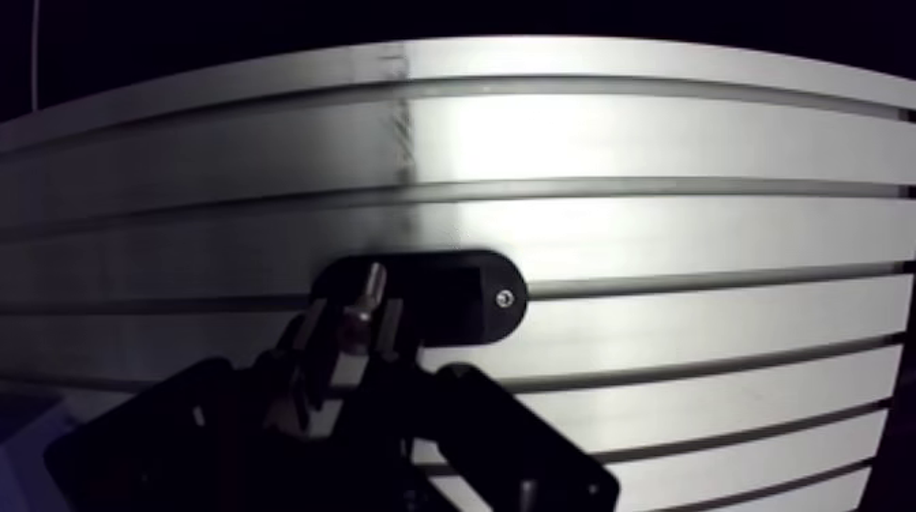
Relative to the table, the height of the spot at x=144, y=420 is 6.0 inches.
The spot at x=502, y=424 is 5.7 inches above the table.
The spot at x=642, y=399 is 0.0 inches above the table.
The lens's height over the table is 9.7 inches.
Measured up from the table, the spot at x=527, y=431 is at 5.9 inches.
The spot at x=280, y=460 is 6.5 inches above the table.
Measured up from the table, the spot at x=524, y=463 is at 6.2 inches.
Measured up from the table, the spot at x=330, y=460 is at 6.5 inches.
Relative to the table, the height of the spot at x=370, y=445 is 6.3 inches.
